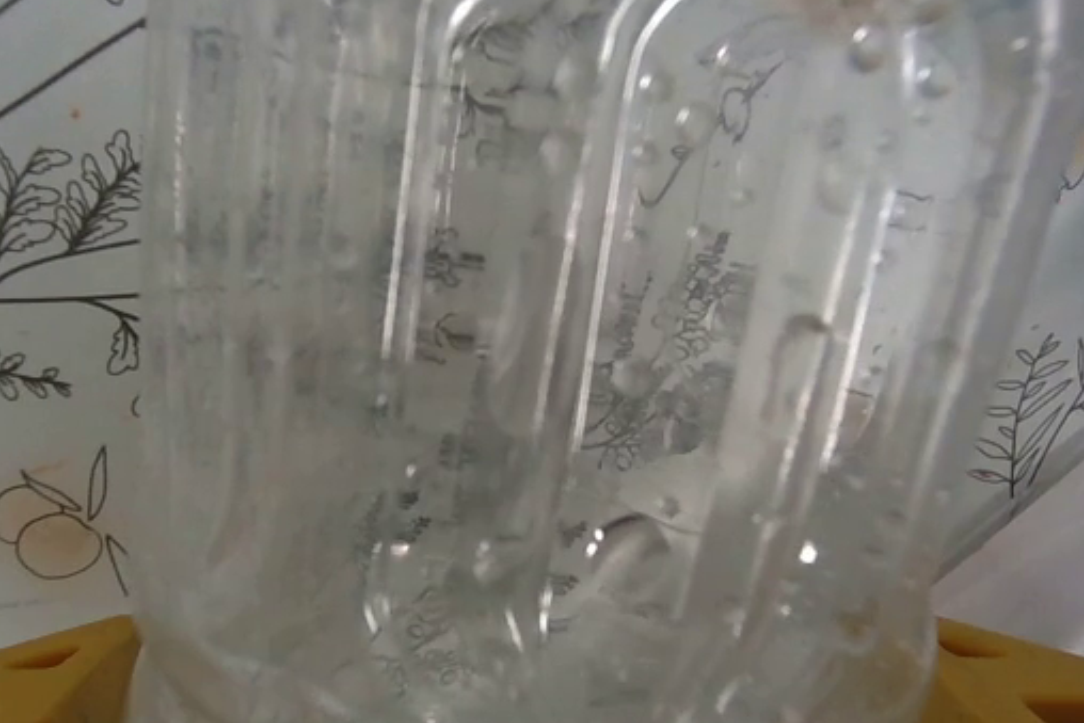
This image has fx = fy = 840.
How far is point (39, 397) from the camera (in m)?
0.09
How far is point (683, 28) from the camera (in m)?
0.09
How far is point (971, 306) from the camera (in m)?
0.11
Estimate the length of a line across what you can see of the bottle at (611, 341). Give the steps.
Physical span: about 11.1 cm
Opposite edges: (145, 337), (1001, 345)
Apparent span = sqrt((1001 - 145)^2 + (345 - 337)^2) = 856 px
